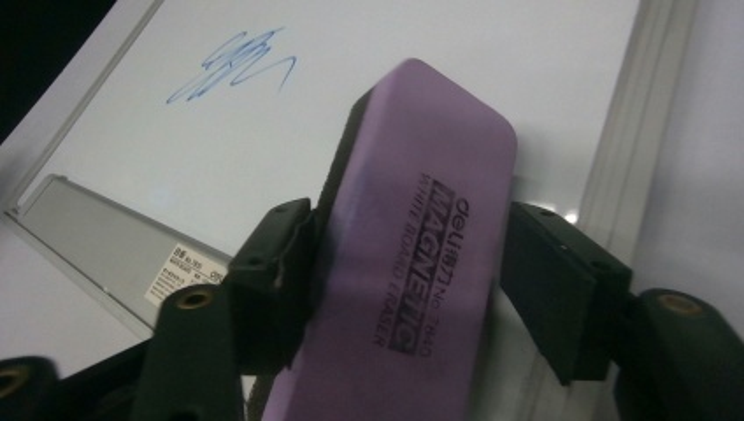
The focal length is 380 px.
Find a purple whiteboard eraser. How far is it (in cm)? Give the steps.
Position in the image: (414, 207)
Opposite edges: (323, 235), (493, 279)
Apparent size = sqrt((493 - 323)^2 + (279 - 235)^2) = 176 px
Real size: about 4.5 cm
Distance = focal length * real size / apparent size = 380 * 4.5 / 176 = 9.7 cm
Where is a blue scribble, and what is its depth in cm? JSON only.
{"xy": [236, 58], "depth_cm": 26.9}
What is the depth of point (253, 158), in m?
0.214
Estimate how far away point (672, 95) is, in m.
0.128
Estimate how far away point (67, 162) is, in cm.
32.6
